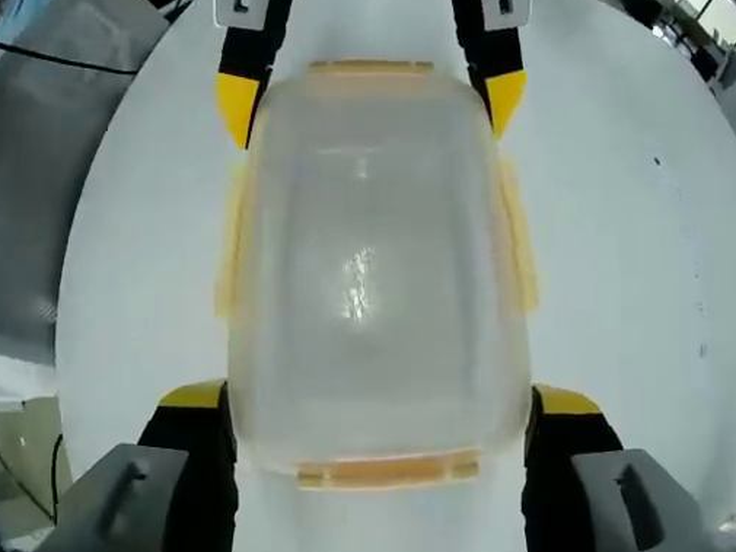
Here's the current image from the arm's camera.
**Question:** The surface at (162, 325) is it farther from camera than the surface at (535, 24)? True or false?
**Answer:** False

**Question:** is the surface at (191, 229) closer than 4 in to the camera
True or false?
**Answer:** False

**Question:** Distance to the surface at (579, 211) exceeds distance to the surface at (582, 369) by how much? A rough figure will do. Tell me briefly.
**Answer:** The surface at (579, 211) is farther from the camera than the surface at (582, 369) by 1 in.

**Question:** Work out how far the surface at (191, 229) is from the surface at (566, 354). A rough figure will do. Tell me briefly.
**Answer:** The surface at (566, 354) lies at a distance from the surface at (191, 229) of about 10 in.

